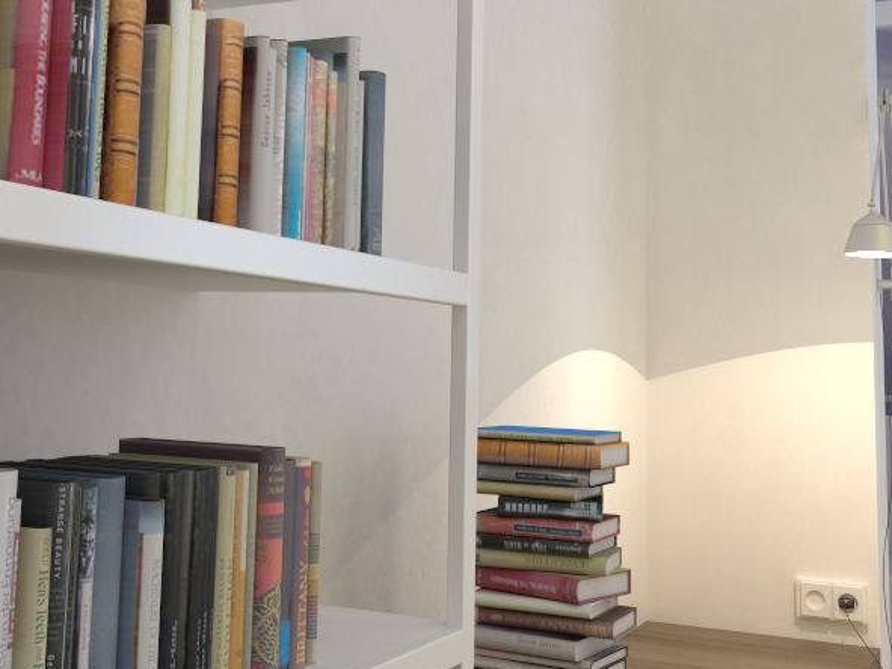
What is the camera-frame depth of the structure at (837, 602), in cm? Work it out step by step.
Opposite edges: (796, 599), (867, 603)
True size parallel to the image plane: about 22.0 cm
Size in the image = sqrt((867 - 796)^2 + (603 - 599)^2) = 71 px
Focal length: about 1340 px
Depth = focal length * true size / size in the image = 1340 * 22.0 / 71 = 415.2 cm
